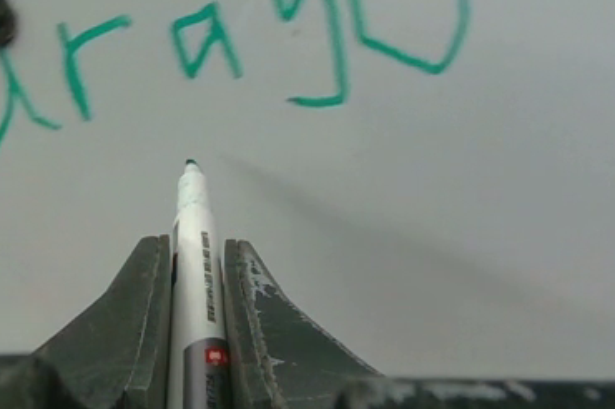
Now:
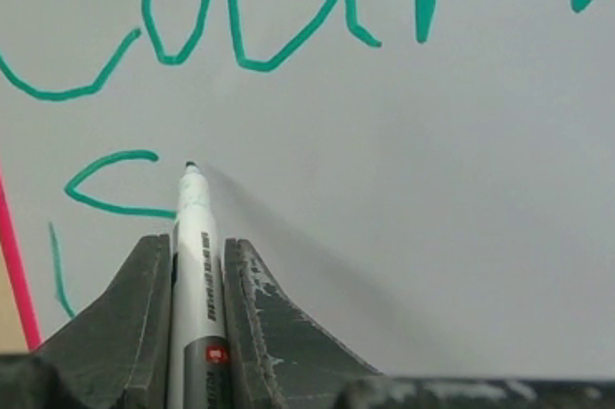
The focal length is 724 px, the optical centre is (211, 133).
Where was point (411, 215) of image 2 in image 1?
hidden
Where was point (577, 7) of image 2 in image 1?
[190, 75]
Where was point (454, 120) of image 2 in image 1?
[135, 179]
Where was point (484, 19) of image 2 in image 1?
[126, 97]
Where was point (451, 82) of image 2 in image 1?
[121, 150]
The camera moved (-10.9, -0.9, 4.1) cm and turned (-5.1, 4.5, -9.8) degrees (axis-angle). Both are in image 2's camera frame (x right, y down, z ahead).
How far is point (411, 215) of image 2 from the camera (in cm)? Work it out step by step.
Same point in image 1: hidden, so can't triangulate
Depth by eye ≈ 20.6 cm
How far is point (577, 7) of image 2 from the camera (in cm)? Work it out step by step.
Same point in image 1: (190, 75)
Lens distortion: small
Without the rotation = (190, 75) rotated by (5.1, -4.5, 9.8) degrees = (148, 2)
Disparity in x = 148 - 577 = -429 px
Pixels from centre = 148 - 211 = -63 px
Depth = (focal length · move right - pixels from centre · move ahead) / disparity = (724 · (-10.9) - (-63) · 4.1) / (-429) = (-7891.6 - (-258.3)) / (-429) = -7633.3 / (-429) = 17.8 cm
